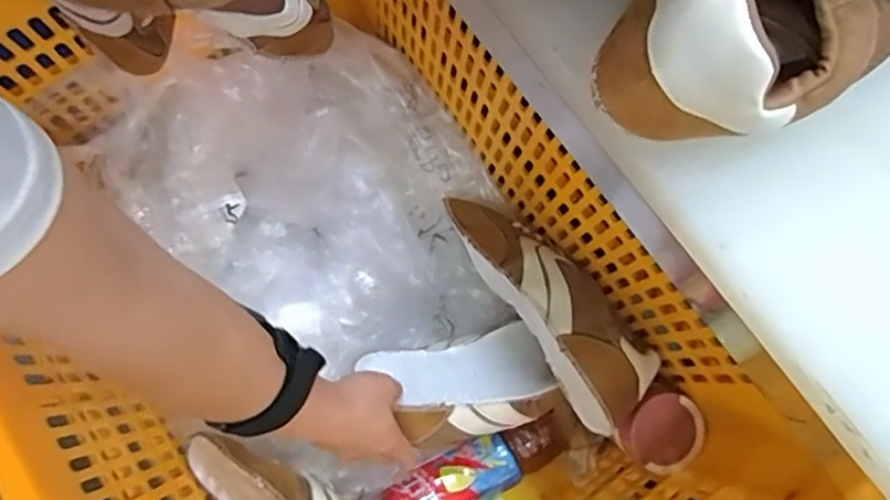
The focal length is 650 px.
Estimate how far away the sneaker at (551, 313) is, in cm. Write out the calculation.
Edges: (451, 197), (619, 442)
Real size parallel to the image plane ~ 26.9 cm
Size in the image = sqrt((619 - 451)**2 + (442 - 197)**2) = 297 px
Depth = focal length * real size / size in the image = 650 * 26.9 / 297 = 58.9 cm
